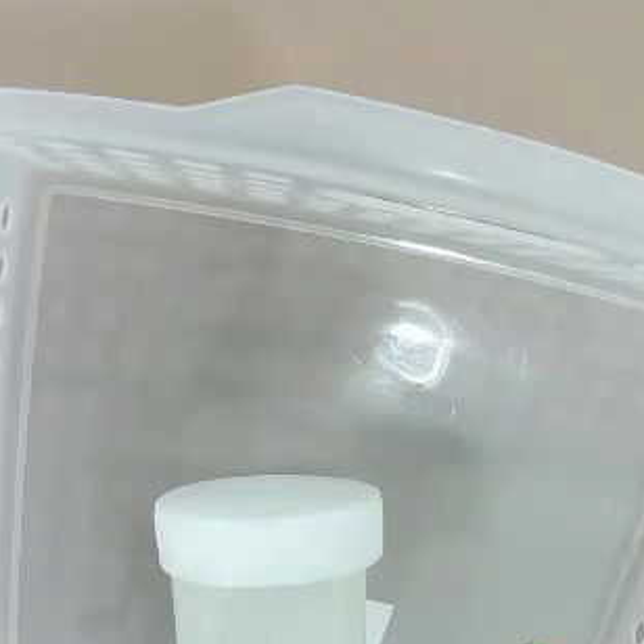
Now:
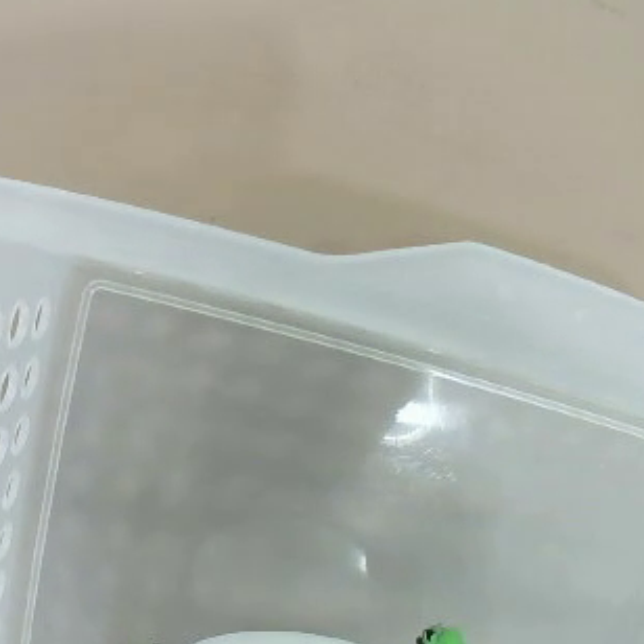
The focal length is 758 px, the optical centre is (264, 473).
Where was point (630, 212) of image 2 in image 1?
[514, 85]
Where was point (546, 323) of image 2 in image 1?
[366, 142]
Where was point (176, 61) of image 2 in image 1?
[105, 1]
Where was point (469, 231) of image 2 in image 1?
hidden
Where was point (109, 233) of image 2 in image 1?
[31, 114]
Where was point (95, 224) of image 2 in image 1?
[20, 109]
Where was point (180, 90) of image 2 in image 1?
[111, 24]
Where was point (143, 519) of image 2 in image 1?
[109, 386]
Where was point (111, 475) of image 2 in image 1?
[80, 350]
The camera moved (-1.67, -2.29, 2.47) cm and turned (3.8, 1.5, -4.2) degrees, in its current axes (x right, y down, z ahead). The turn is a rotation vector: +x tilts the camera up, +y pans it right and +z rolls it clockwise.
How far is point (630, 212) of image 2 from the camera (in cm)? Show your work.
In image 1: (514, 85)
Lens distortion: too large to triangulate
Depth by eye ≈ 14.7 cm
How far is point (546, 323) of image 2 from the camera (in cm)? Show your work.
In image 1: (366, 142)
Lens distortion: too large to triangulate
Depth by eye ≈ 8.1 cm
